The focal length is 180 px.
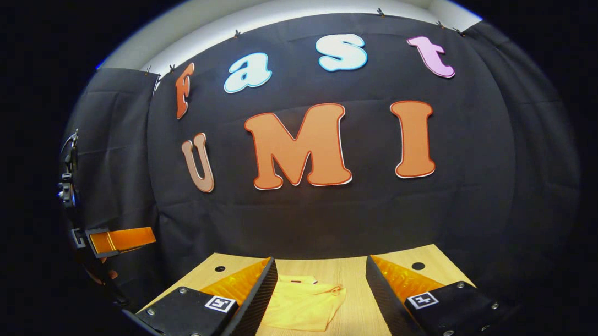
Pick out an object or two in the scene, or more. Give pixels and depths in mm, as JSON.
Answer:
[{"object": "shirt", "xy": [301, 308], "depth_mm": 353}]

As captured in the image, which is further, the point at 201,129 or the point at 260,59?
the point at 201,129

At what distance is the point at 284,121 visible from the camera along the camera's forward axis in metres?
0.593

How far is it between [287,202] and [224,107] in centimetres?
51.3

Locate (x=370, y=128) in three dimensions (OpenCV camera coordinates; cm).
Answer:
(23.1, -15.5, 53.0)

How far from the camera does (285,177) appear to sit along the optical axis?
62.6 centimetres

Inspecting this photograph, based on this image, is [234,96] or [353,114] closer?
[353,114]

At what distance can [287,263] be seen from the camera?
0.659 m

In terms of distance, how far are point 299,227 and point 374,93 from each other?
0.630 m

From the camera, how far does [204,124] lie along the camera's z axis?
687 mm

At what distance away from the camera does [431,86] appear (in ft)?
1.439

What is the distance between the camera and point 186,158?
76.1 cm

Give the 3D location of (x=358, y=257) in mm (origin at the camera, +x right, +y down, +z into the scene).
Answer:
(247, 425, 615)

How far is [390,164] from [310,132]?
0.979 ft

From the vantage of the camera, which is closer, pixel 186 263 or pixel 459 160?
pixel 459 160

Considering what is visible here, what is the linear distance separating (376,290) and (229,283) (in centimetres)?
11.4

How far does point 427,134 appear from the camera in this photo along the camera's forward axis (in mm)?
477

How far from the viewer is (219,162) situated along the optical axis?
0.697m
